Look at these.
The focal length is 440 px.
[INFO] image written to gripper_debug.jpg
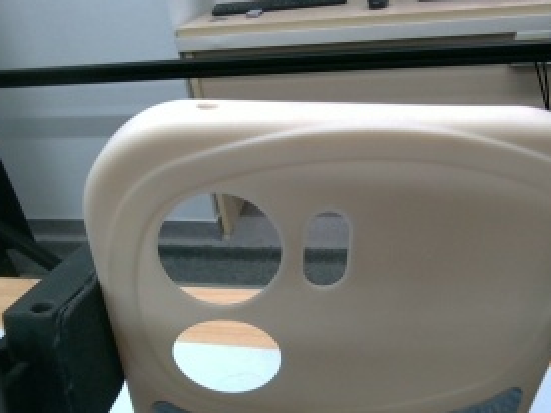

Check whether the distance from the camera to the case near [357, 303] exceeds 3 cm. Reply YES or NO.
YES

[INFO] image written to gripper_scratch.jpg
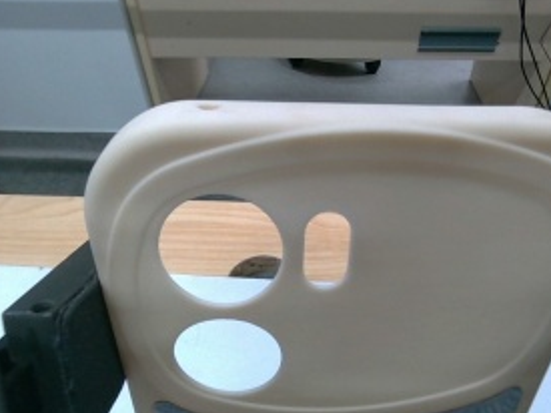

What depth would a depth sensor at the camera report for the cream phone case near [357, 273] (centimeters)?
7.0 cm

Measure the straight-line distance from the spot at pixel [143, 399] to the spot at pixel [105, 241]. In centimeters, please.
3.2 cm

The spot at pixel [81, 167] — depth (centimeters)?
150.1 cm

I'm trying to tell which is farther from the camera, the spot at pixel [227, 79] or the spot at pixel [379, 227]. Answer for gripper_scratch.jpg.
The spot at pixel [227, 79]

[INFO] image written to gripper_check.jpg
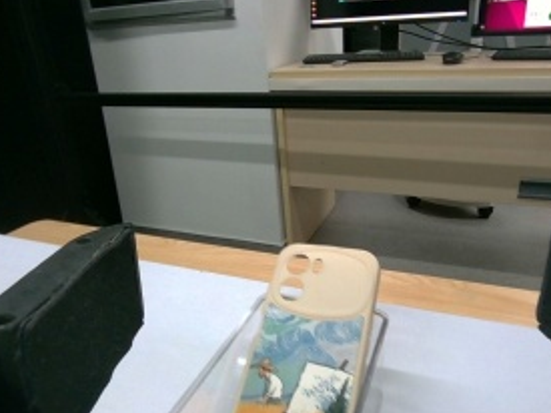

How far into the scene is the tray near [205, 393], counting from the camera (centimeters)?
27.1 cm

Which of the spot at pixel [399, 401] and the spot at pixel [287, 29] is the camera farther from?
The spot at pixel [287, 29]

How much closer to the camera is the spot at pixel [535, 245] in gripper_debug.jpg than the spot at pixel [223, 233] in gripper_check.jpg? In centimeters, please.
178.9 cm

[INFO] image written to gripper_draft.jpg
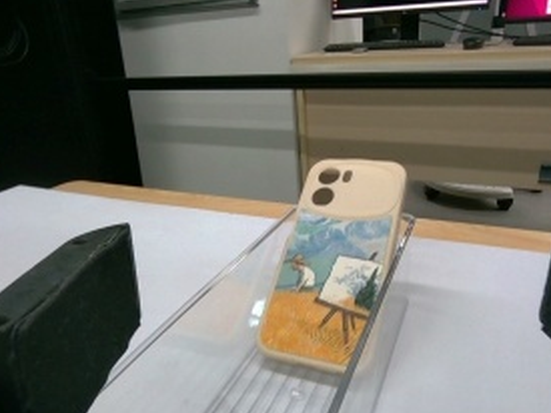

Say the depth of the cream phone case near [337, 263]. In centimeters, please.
30.4 cm

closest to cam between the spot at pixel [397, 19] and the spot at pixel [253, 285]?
The spot at pixel [253, 285]

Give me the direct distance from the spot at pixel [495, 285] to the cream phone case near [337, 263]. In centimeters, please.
15.0 cm

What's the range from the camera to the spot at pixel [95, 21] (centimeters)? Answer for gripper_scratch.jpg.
124.3 cm

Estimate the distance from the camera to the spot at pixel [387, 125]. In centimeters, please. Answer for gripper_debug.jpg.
6.0 cm

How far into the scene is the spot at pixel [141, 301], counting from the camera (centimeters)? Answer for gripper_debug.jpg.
7.3 cm

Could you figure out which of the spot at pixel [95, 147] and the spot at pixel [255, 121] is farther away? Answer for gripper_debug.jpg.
The spot at pixel [95, 147]

